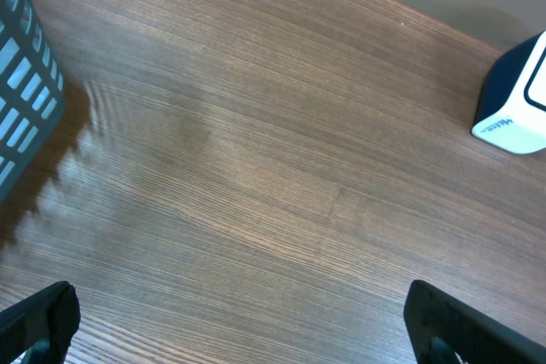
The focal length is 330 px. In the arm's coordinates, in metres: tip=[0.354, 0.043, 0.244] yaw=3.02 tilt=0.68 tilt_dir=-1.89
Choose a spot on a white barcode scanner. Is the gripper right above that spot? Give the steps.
White barcode scanner: pixel (525, 96)
Going straight down, the gripper lands at: (202, 264)
Offset right in the picture: about 0.355 m
Offset up in the picture: about 0.187 m
Picture right, in the arm's axes = (cos(yaw), sin(yaw)) = (cos(3.02), sin(3.02)) = (-0.993, 0.121)
Picture up, in the arm's axes = (-sin(yaw), cos(yaw)) = (-0.121, -0.993)
Move = offset right * picture right + offset up * picture up = 0.355 * (-0.993, 0.121) + 0.187 * (-0.121, -0.993) = (-0.375, -0.143) m
Goal = tip + move = (0.354, 0.043) + (-0.375, -0.143) = (-0.021, -0.100) m
Distance to move = sqrt((-0.375)^2 + (-0.143)^2) = 0.401 m
Lined up (within 0.02 m)? 0.401 >= 0.02, so no
